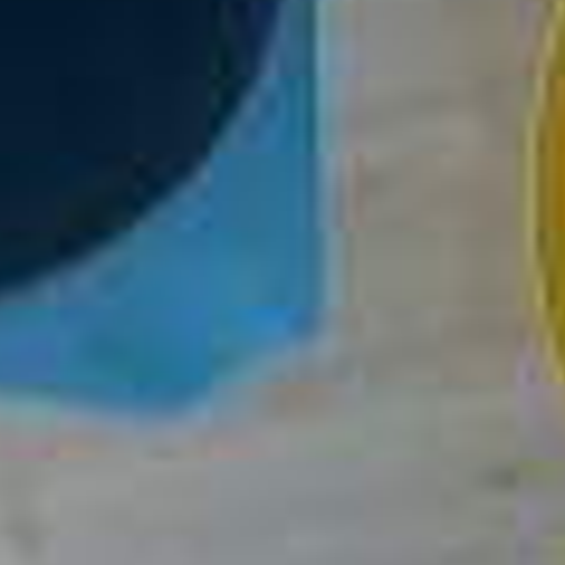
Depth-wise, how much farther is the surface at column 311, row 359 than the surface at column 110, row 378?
11.5 centimetres

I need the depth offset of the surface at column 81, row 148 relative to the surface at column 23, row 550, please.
-14.6 centimetres

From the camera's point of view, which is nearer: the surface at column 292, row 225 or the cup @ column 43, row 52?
The surface at column 292, row 225

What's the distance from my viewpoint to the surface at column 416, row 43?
21.6 centimetres

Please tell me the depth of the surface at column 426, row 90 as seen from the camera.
22.1 centimetres

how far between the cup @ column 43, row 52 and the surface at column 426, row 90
9.4 centimetres

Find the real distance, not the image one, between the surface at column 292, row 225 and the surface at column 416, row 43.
10.2 centimetres

